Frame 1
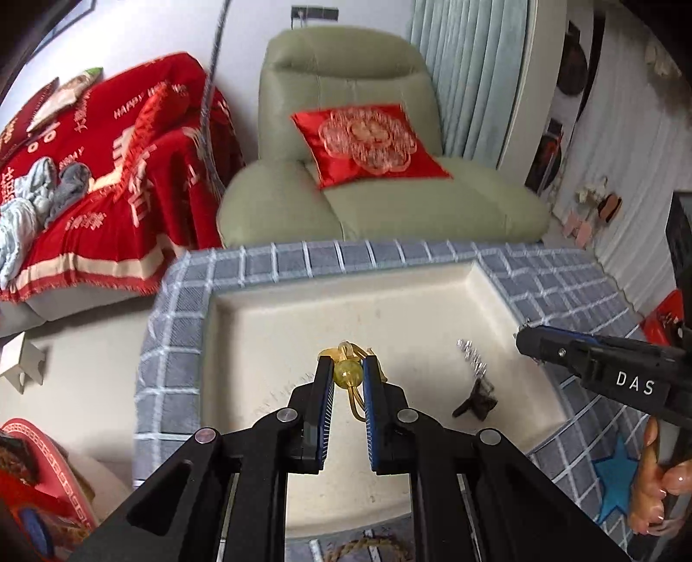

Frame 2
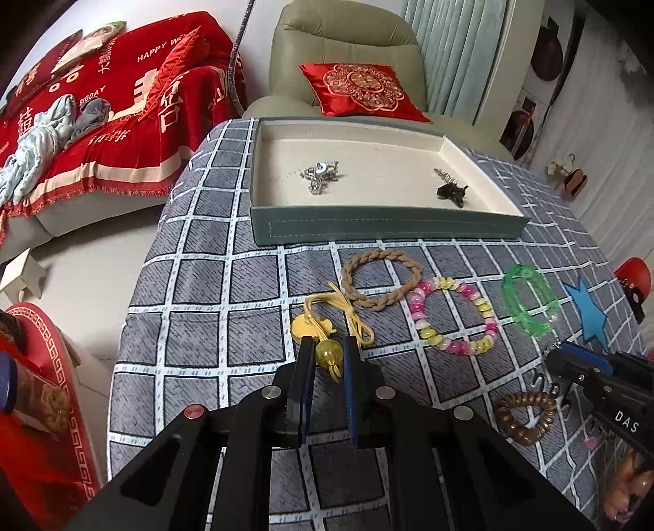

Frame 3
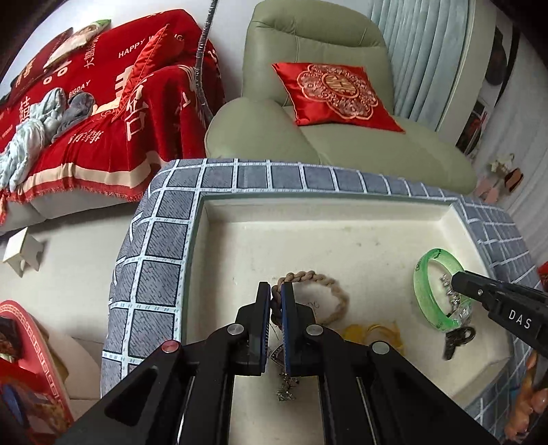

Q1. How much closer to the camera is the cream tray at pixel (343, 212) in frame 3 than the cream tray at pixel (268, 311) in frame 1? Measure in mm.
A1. 63 millimetres

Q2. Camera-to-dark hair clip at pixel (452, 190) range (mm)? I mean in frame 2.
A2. around 247 millimetres

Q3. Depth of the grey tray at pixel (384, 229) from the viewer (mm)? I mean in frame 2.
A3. around 192 millimetres

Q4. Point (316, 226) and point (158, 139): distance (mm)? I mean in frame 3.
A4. around 577 millimetres

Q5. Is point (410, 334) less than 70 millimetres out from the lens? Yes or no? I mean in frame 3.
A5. no

